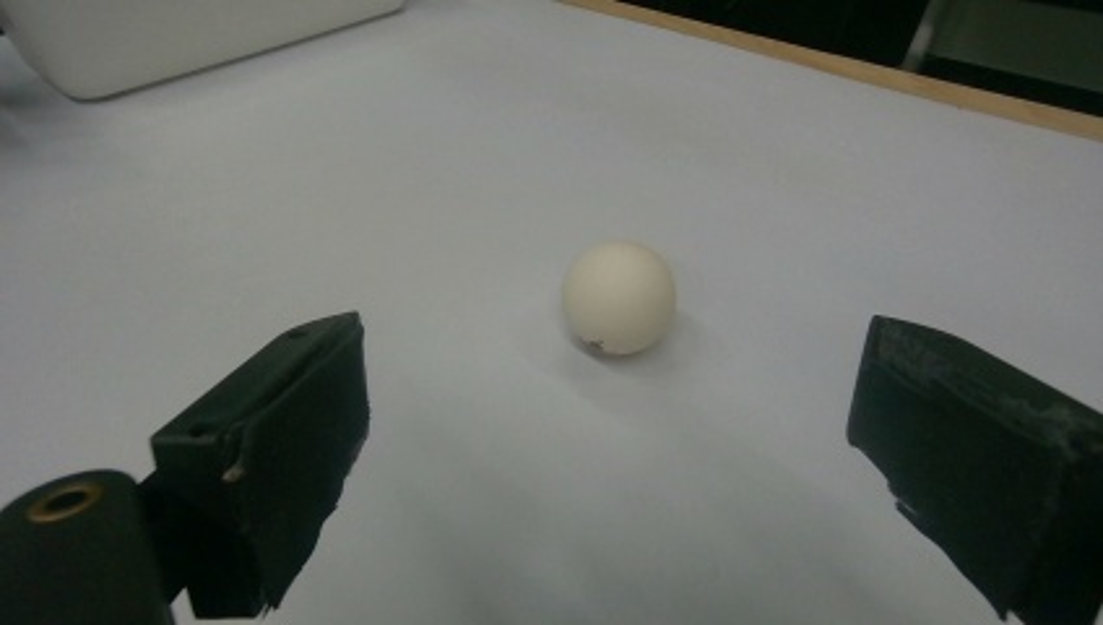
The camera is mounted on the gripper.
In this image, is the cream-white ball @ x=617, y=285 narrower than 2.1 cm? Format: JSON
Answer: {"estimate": false}
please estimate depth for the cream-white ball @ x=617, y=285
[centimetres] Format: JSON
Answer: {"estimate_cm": 18.6}
